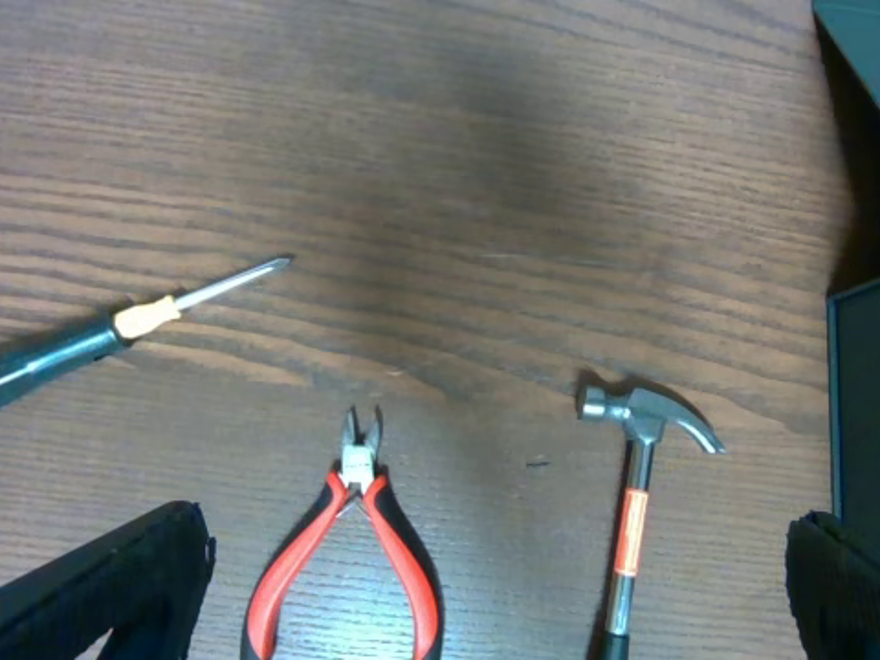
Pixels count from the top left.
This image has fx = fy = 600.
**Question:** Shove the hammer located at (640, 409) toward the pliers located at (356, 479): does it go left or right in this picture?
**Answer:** left

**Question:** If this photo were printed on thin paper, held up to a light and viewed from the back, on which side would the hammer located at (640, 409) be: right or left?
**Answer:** left

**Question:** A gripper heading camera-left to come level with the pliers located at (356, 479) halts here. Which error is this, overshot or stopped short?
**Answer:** stopped short

